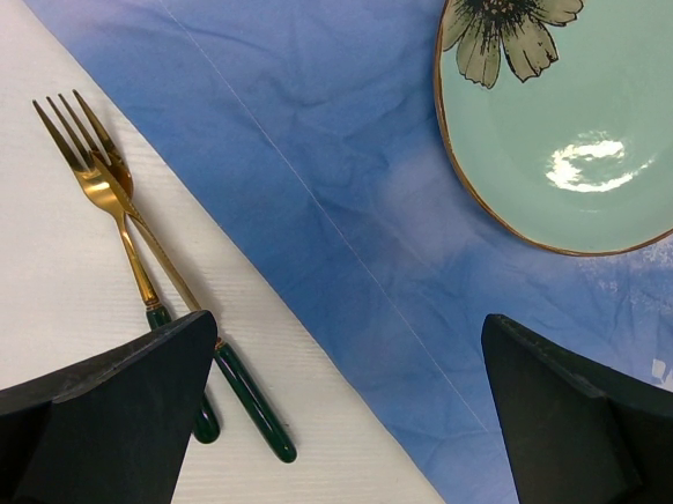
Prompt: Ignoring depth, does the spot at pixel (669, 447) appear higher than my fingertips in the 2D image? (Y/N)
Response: N.

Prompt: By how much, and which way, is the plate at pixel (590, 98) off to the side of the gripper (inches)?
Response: Right by 5.2 inches.

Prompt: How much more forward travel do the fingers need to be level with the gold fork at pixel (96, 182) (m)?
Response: ~0.091 metres.

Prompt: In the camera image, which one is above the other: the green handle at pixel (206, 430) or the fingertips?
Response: The fingertips.

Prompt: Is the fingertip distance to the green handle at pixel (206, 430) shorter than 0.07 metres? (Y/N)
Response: N.

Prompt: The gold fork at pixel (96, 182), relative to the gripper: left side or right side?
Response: Left.

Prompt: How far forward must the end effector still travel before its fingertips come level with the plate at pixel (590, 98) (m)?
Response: ~0.156 metres.

